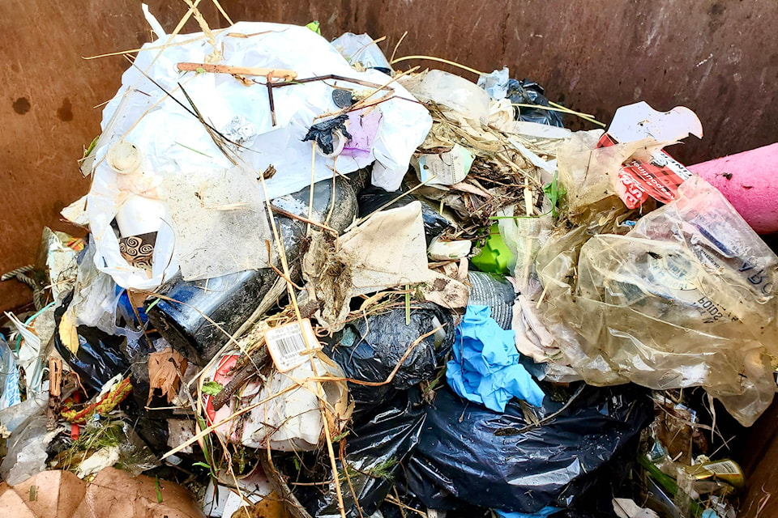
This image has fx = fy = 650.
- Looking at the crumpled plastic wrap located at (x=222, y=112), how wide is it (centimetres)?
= 36.2
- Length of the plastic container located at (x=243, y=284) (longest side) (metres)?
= 0.251
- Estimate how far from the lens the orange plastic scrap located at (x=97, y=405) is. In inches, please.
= 30.7
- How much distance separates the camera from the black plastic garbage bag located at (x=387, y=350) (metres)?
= 0.691
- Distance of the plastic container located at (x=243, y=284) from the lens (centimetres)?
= 69.2
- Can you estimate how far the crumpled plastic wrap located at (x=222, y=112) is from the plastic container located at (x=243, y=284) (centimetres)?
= 19.9
